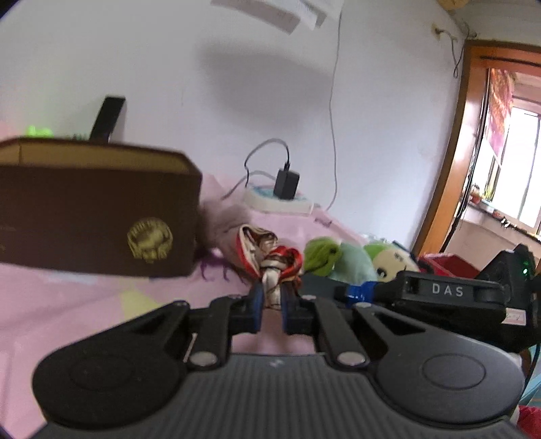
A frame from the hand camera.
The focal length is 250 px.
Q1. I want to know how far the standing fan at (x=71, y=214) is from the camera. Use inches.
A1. I can't tell, because I don't see any standing fan.

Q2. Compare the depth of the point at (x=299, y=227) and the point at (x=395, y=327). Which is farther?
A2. the point at (x=299, y=227)

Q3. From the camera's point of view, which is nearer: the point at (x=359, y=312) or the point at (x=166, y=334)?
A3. the point at (x=166, y=334)

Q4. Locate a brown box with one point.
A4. (x=95, y=216)

